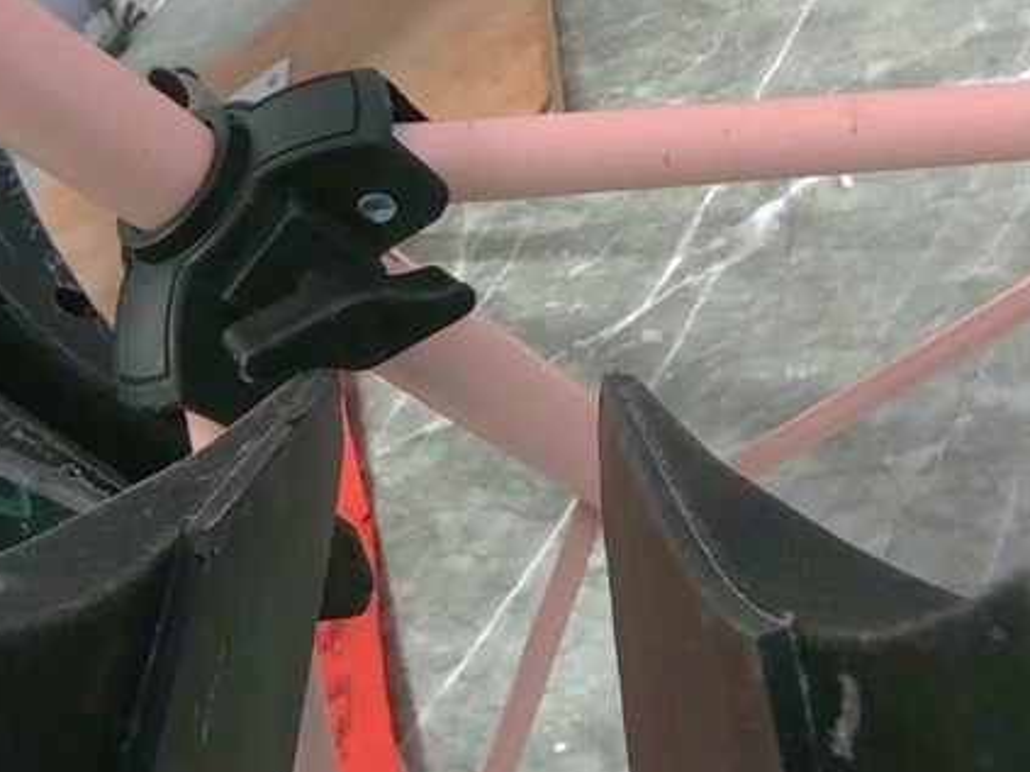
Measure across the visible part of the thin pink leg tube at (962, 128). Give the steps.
Real size ≈ 1.3 cm
Edges: (960, 87), (965, 164)
Size in pixels = √((965 − 960)² + (164 − 87)²) = 77 px
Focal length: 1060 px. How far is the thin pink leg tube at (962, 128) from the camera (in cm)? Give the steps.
Depth = focal length × real size ÷ size in pixels = 1060 × 1.3 ÷ 77 = 17.9 cm
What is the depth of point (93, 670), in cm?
6.0
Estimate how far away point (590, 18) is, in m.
0.484
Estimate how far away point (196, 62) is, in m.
0.748
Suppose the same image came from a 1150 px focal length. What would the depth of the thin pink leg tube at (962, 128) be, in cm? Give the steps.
Depth = focal length × real size ÷ size in pixels = 1150 × 1.3 ÷ 77 = 19.4 cm
